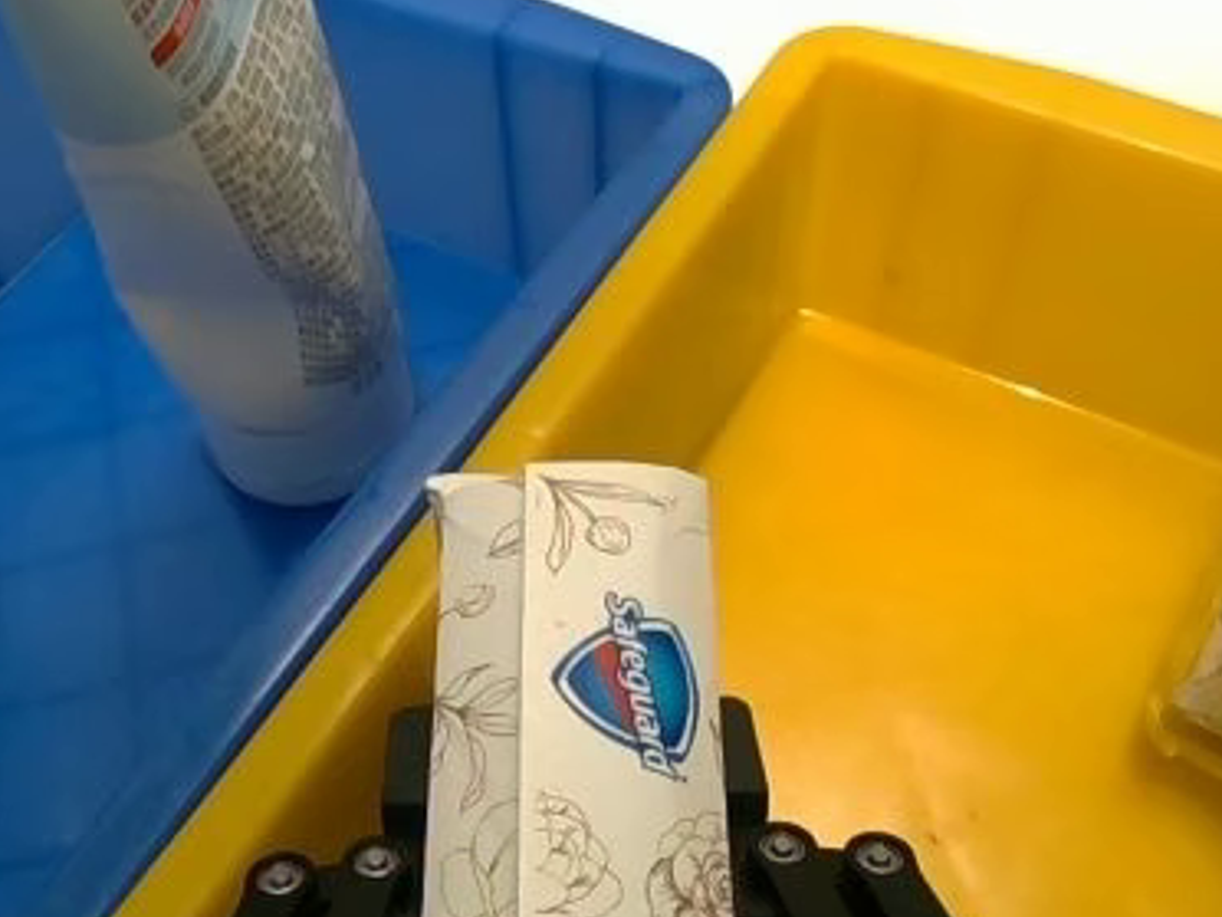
Input: Can you tell me which is farther away, the small yellow plastic bin or the blue logo? Answer in a sentence.
Output: As for the small yellow plastic bin and the blue logo, the farther away is the small yellow plastic bin.
Input: What's the camera depth reading for the white floral-patterned carton at 576,889? [m] A rough figure will do. Answer in a sentence.
Output: The distance from the camera to the white floral-patterned carton at 576,889 is 0.14m.
